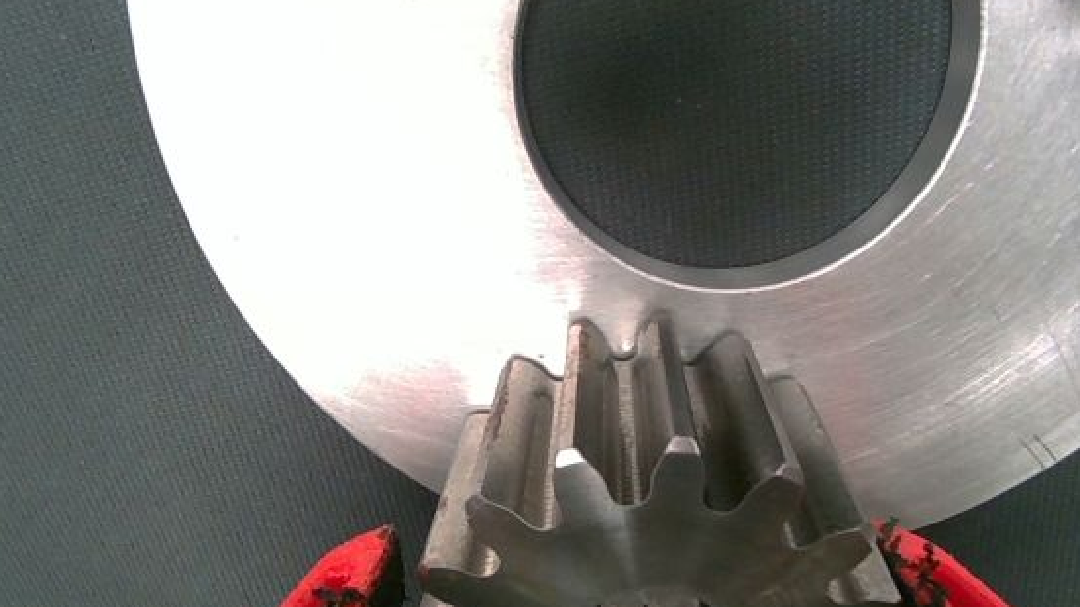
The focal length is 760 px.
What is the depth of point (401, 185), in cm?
9.2
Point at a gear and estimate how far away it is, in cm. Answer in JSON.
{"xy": [648, 594], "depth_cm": 7.7}
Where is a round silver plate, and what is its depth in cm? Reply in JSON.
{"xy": [994, 313], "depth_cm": 9.6}
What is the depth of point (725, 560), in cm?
7.5
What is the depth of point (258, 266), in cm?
9.6
